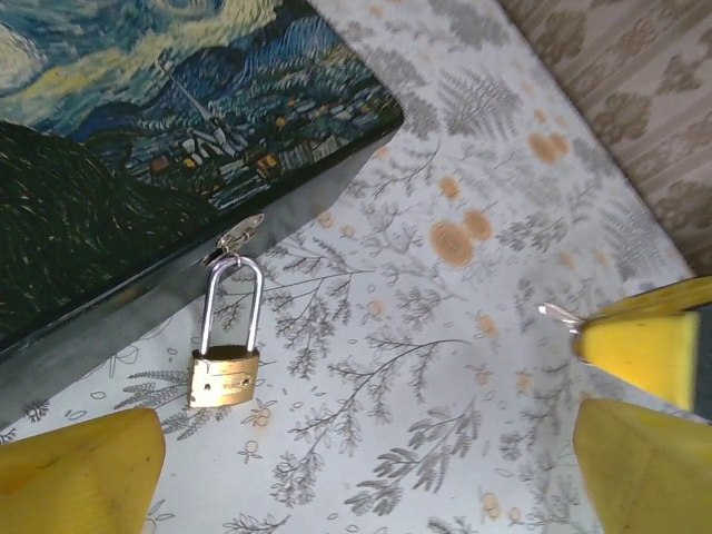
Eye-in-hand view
Along the depth axis, point x=399, y=307 lies beyond point x=48, y=472 by 22 cm.
Between point x=399, y=307 and point x=522, y=375, the distance is 11 cm.
The distance between the lens and point x=522, y=375 is 31 cm.
